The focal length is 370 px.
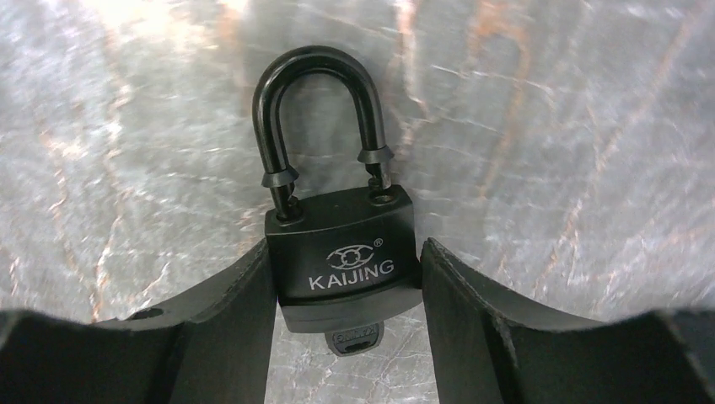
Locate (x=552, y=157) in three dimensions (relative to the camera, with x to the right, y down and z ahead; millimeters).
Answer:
(79, -18, 146)

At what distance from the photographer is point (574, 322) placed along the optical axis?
0.066 m

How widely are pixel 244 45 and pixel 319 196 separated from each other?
58 millimetres

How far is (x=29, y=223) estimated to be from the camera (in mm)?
135

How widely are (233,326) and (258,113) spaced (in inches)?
2.53

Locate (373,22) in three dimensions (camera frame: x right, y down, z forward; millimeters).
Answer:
(5, -56, 112)

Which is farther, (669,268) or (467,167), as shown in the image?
(669,268)

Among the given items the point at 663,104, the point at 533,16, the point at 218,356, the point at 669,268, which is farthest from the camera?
the point at 669,268

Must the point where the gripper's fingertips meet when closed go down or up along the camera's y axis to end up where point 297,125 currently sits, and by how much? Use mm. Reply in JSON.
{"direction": "up", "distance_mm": 44}

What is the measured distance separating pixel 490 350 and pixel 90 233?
14.8 centimetres

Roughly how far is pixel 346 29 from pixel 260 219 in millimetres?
78

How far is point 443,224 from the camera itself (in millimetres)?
158

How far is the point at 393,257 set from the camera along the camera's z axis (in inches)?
5.28

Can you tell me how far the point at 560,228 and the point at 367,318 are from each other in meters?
0.099

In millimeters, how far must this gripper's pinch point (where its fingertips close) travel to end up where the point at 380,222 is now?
26

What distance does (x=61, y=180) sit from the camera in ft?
0.420

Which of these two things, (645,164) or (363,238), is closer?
(363,238)

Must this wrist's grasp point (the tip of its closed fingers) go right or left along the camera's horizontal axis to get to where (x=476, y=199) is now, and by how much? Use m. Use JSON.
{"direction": "right", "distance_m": 0.052}

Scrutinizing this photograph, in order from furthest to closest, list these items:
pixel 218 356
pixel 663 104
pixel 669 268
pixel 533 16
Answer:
pixel 669 268, pixel 663 104, pixel 533 16, pixel 218 356

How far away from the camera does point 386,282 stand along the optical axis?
136mm

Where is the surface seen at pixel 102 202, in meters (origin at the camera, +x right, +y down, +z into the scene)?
(-0.094, 0.000, 0.134)

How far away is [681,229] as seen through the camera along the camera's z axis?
17.6 cm

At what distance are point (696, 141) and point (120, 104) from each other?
21.9cm

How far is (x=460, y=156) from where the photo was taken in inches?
5.54

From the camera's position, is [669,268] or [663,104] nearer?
[663,104]

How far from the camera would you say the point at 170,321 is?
6.7 cm

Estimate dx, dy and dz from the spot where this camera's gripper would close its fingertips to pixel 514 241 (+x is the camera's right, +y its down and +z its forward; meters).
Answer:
(0.075, 0.001, 0.019)
